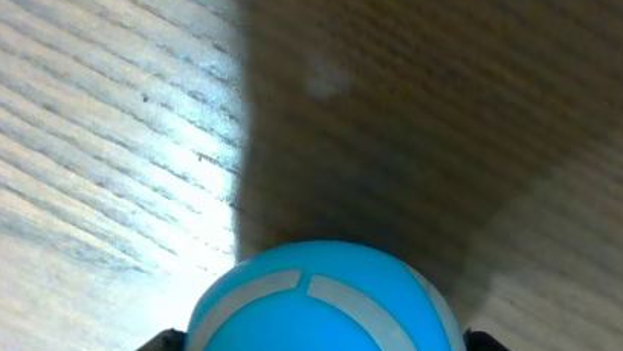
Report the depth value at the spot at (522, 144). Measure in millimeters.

It's about 100 mm away.

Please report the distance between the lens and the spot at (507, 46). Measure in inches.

It's roughly 3.7 in from the lens.

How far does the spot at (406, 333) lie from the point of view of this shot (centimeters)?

About 8.0 cm from the camera.

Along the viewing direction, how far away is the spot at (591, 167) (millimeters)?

The camera is 101 mm from the spot at (591, 167).

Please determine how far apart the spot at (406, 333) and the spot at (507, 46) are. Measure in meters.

It's about 0.056 m.

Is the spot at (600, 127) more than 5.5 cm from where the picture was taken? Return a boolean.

True

